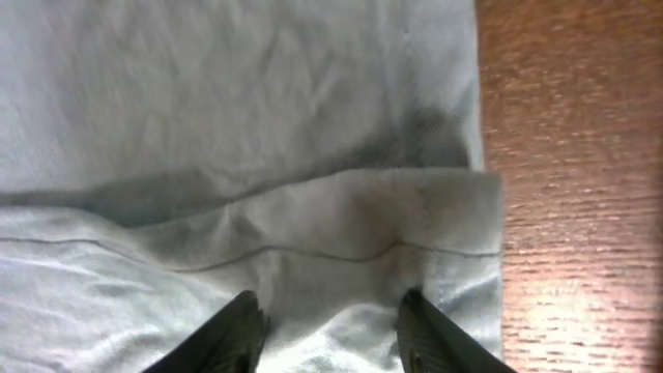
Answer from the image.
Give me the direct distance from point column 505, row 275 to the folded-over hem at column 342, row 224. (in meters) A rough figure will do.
Approx. 0.05 meters

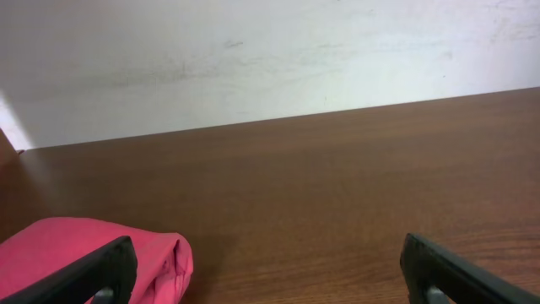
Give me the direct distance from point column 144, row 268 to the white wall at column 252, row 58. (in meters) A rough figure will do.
Approx. 0.44 meters

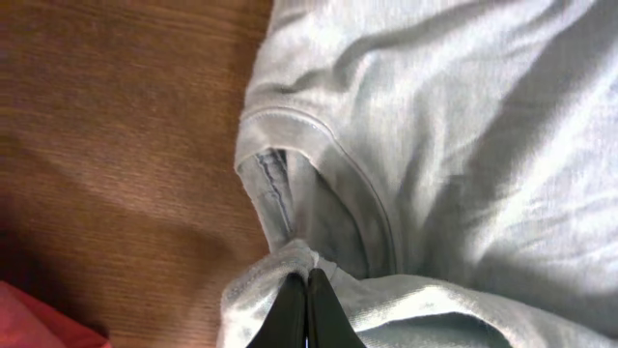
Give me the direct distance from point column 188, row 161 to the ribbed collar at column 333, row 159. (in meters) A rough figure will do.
Approx. 0.07 meters

